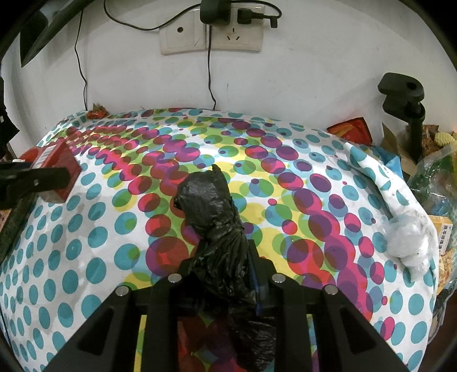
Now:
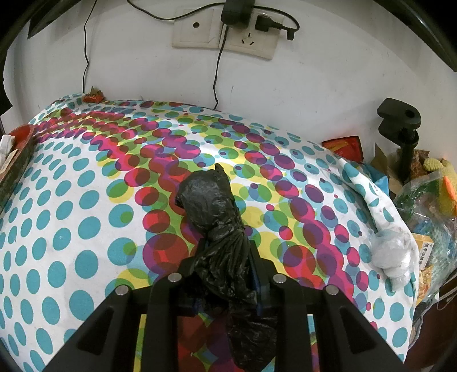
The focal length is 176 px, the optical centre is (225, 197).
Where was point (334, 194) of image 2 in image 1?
[343, 181]
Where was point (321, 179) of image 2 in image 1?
[328, 167]
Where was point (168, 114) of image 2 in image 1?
[168, 120]
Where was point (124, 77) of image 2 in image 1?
[122, 90]
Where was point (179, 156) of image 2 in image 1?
[179, 160]
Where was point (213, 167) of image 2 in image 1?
[210, 168]
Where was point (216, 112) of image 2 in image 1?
[215, 111]
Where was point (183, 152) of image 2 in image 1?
[183, 155]
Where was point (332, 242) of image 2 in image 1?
[342, 233]
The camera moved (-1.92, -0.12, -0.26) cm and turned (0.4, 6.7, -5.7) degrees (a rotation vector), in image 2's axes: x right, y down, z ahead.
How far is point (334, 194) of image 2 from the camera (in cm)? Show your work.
In image 1: (343, 181)
Lens distortion: too large to triangulate
Depth by eye: about 19.8 cm
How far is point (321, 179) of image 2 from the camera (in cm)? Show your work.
In image 1: (328, 167)
Lens distortion: too large to triangulate
Depth by eye: about 21.2 cm
